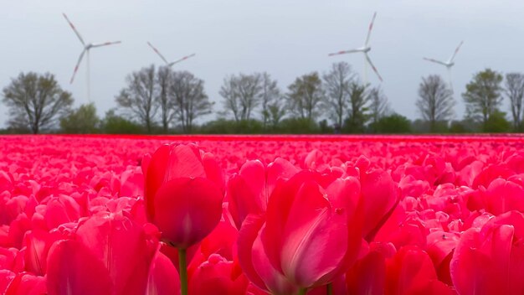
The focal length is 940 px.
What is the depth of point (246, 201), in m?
0.550
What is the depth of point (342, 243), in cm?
54.1
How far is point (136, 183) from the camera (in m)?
0.583
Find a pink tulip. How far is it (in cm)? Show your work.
Pixel: (312, 229)
Endpoints: (297, 286), (319, 175)
Apparent size = sqrt((319 - 297)**2 + (286 - 175)**2) = 113 px
Physical size ~ 6.5 cm
Depth = focal length * physical size / apparent size = 940 * 6.5 / 113 = 54.1 cm
